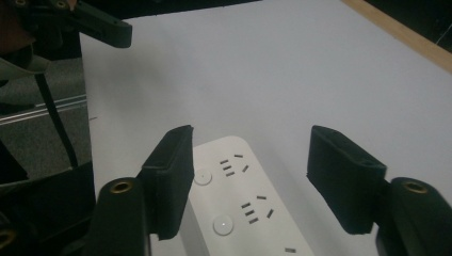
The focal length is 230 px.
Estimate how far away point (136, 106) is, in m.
0.28
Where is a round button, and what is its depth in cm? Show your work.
Location: (223, 224)
Edges: (213, 225), (232, 225)
Span in pixels = 232 − 213 = 19 px
True span ≈ 1.4 cm
Distance = focal length × true span / span in pixels = 230 × 1.4 / 19 = 16.9 cm
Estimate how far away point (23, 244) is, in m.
0.25
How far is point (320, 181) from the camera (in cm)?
8.9
